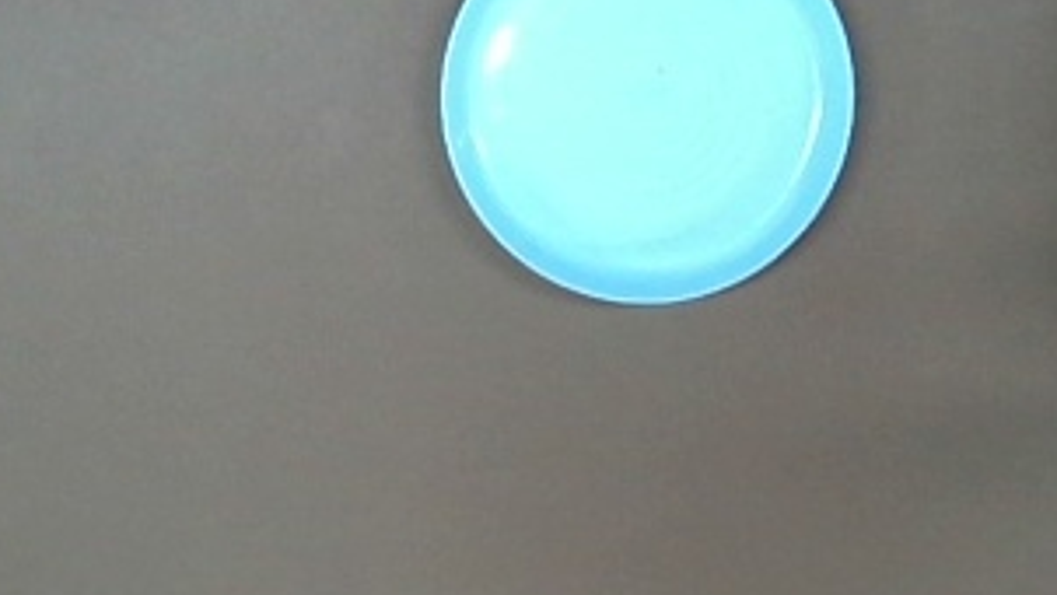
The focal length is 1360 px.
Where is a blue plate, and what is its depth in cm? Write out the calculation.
Position in the image: (649, 68)
Edges: (442, 96), (852, 96)
Size in pixels = 852 - 442 = 410 px
Real size ≈ 18.5 cm
Distance = focal length × real size / size in pixels = 1360 × 18.5 / 410 = 61.4 cm
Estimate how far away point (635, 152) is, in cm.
62.4
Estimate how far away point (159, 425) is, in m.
0.657
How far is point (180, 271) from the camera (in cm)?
64.7
